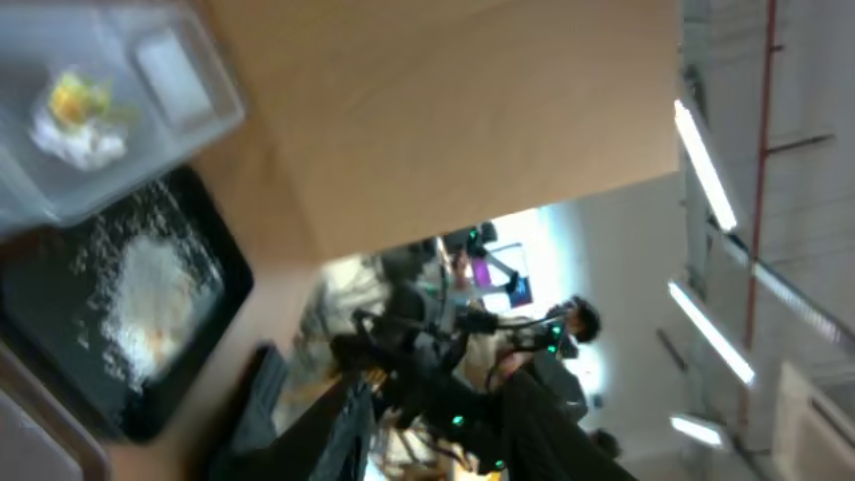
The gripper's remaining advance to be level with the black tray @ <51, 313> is 9 inches.
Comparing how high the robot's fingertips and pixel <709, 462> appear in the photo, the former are higher.
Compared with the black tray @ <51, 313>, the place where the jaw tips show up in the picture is lower.
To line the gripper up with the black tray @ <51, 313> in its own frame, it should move 12 inches left and 5 inches down.
